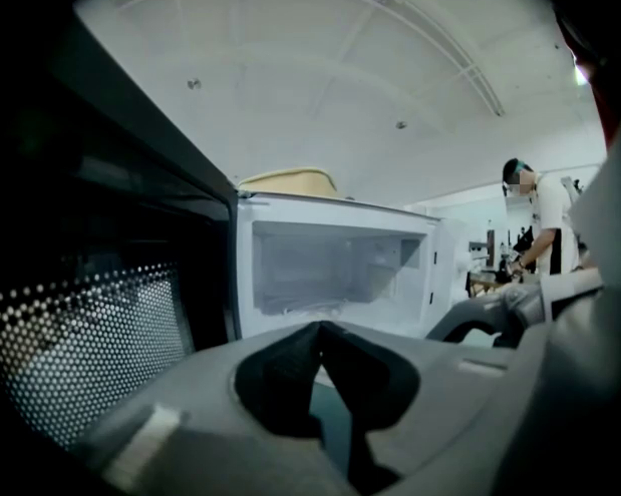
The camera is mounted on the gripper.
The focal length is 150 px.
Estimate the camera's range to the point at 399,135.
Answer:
I'd say 2.45m.
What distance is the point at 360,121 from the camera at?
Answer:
I'd say 2.43m.
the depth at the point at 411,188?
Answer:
Close to 3.79m.
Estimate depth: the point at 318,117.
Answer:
Estimated at 2.48m.
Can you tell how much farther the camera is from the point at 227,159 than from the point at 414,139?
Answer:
Roughly 1.11m farther from the camera.
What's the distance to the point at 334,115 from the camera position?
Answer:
Around 2.40m.
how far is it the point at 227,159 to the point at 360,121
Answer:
roughly 3.44m
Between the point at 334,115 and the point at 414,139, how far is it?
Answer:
~1.75m
